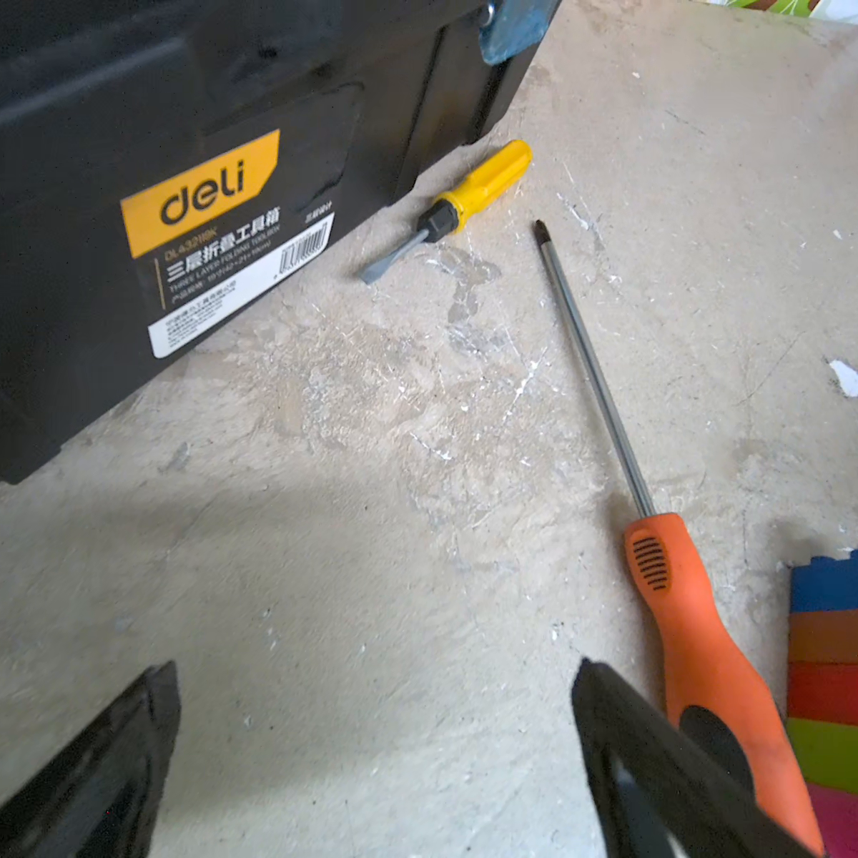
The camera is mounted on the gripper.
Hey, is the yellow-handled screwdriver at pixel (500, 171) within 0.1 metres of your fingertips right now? no
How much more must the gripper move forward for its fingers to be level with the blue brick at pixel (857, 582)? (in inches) 2.9 inches
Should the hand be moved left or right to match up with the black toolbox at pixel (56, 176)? left
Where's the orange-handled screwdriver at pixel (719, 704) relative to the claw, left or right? right
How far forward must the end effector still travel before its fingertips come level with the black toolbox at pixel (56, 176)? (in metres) 0.031 metres
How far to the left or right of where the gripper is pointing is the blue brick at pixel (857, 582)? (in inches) right by 7.0 inches
